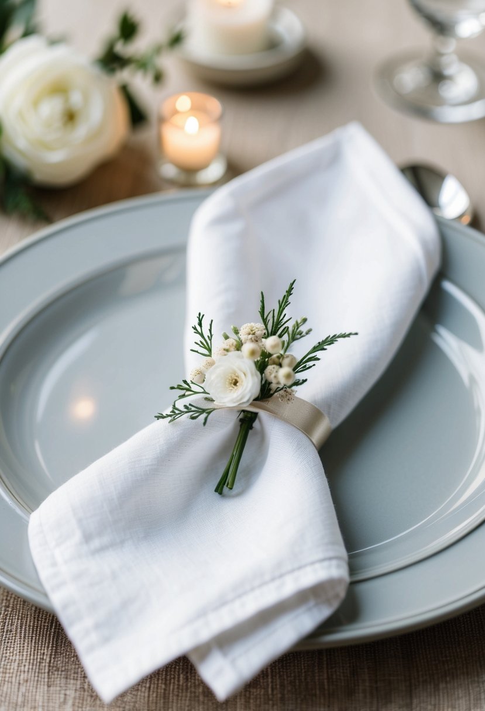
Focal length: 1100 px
To fit around the beige ribbon located at 295,416, the fingers should spread 1.3 cm.
The length of the glass votive holder located at 191,139 is about 6.1 cm.
Of the silver spoon located at 441,192 and the folded napkin located at 280,508, the shallower in depth is the folded napkin.
